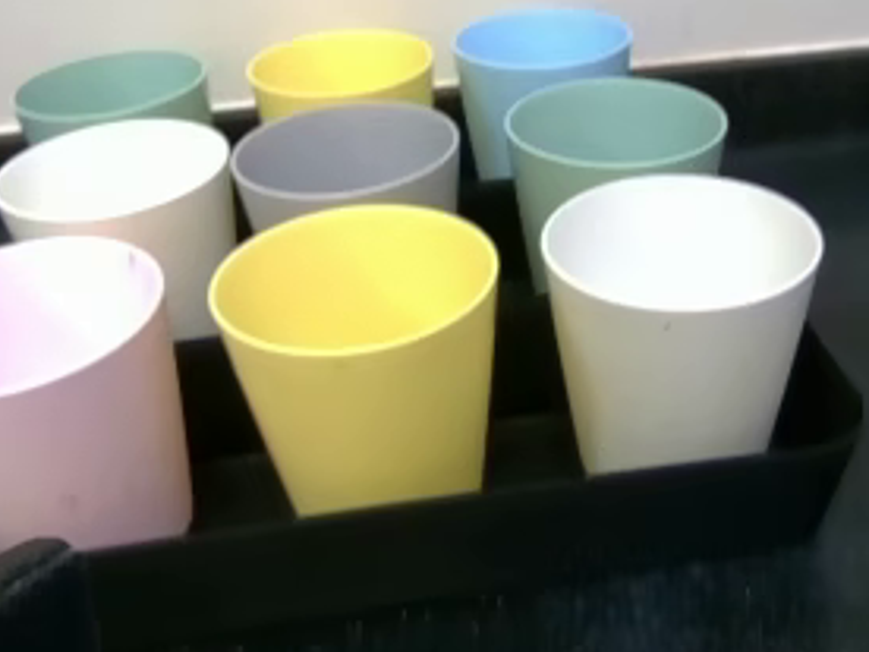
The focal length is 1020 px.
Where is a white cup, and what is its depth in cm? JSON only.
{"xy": [681, 253], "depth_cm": 30.1}
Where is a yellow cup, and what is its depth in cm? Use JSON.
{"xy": [351, 294], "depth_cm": 29.0}
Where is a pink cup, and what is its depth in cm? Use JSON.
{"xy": [17, 351], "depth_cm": 28.5}
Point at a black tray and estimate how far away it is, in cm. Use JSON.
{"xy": [269, 568], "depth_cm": 26.5}
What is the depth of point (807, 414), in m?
0.306
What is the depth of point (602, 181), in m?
0.313
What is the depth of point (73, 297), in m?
0.286
